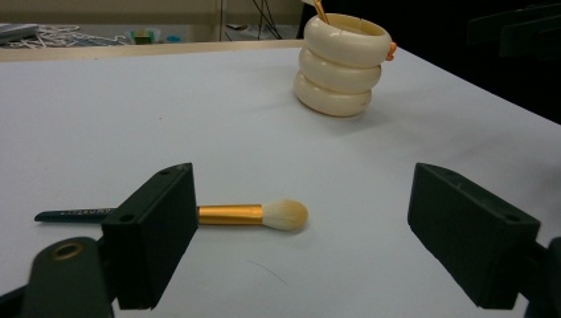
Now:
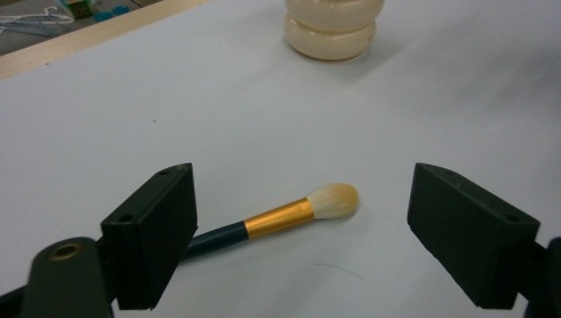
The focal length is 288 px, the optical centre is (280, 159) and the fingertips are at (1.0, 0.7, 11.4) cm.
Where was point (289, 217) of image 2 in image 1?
[238, 215]
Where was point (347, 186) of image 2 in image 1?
[300, 204]
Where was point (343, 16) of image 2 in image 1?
[343, 80]
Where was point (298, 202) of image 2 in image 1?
[252, 205]
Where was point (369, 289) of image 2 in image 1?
[291, 296]
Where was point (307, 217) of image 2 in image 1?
[255, 220]
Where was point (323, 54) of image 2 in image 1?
[321, 108]
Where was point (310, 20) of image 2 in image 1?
[315, 77]
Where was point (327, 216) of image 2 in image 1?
[274, 225]
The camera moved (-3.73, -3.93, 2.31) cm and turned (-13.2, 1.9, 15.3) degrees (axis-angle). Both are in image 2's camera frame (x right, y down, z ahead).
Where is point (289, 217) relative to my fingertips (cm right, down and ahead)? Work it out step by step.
Same point in image 1: (238, 215)
Lens distortion: small
Corrected for the turn = (238, 215) rotated by (13.2, -1.9, -15.3) degrees = (237, 159)
Disparity in y = 159 − 217 = -58 px
Pixels from centre = 159 − 159 = 0 px
Depth = (focal length × move down − pixels from centre × move ahead) ÷ disparity = (288 × (-3.93) − 0 × 2.31) ÷ (-58) = (-1131.84 − 0) ÷ (-58) = -1131.84 ÷ (-58) = 19.5 cm
Right of the camera = (x − centre x) × depth ÷ focal length = (289 − 280) × 19.5 ÷ 288 = 0.6 cm
Down from the camera = (y − centre y) × depth ÷ focal length = (217 − 159) × 19.5 ÷ 288 = 3.9 cm
Offset = (right, down, depth) − fingertips = (0.6, 3.9, 19.5) − (1.0, 0.7, 11.4) = (-0.4, 3.2, 8.1) cm
Would the fingertips close on that exact spot? no
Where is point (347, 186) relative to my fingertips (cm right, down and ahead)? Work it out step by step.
Same point in image 1: (300, 204)
Lens distortion: small
Corrected for the turn = (300, 204) rotated by (13.2, -1.9, -15.3) degrees = (293, 132)
Disparity in x = 293 − 347 = -54 px
Pixels from centre = 293 − 280 = 13 px
Depth = (focal length × move right − pixels from centre × move ahead) ÷ disparity = (288 × (-3.73) − 13 × 2.31) ÷ (-54) = (-1074.24 − 30.03) ÷ (-54) = -1104.27 ÷ (-54) = 20.4 cm
Right of the camera = (x − centre x) × depth ÷ focal length = (347 − 280) × 20.4 ÷ 288 = 4.7 cm
Down from the camera = (y − centre y) × depth ÷ focal length = (186 − 159) × 20.4 ÷ 288 = 1.9 cm
Offset = (right, down, depth) − fingertips = (4.7, 1.9, 20.4) − (1.0, 0.7, 11.4) = (3.7, 1.2, 9.0) cm
Would the fingertips close on that exact spot? no
